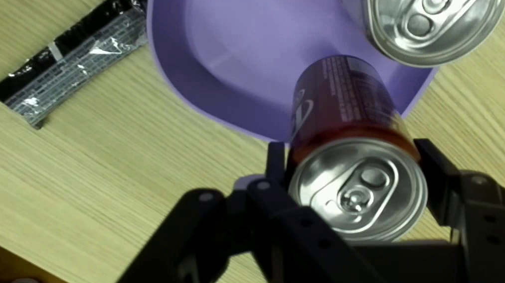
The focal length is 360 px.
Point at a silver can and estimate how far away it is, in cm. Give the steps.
Position in the image: (357, 181)
Endpoints: (316, 149), (413, 224)
Size in pixels = sqrt((413 - 316)^2 + (224 - 149)^2) = 123 px
Physical size ≈ 4.9 cm
Distance = focal length * physical size / size in pixels = 360 * 4.9 / 123 = 14.3 cm
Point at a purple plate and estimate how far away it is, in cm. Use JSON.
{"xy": [249, 19], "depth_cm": 25.4}
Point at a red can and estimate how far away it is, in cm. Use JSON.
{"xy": [344, 109], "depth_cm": 15.0}
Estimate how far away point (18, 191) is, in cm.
33.6
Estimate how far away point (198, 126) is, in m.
0.295
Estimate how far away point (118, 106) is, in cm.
29.1
